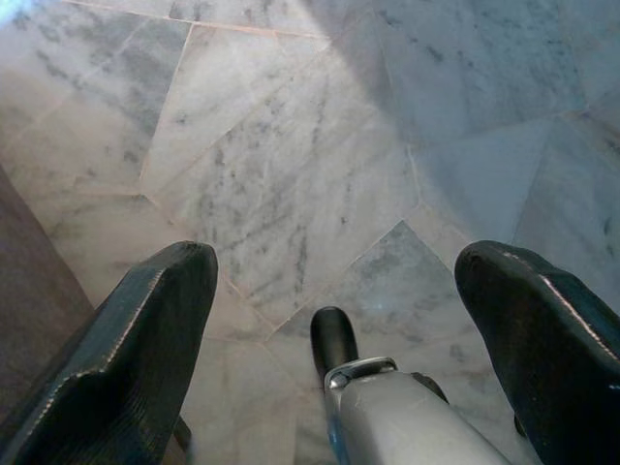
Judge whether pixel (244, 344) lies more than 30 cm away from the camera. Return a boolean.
true
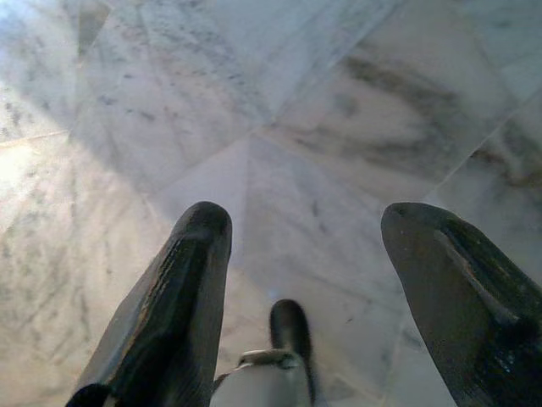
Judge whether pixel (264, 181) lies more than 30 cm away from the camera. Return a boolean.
true
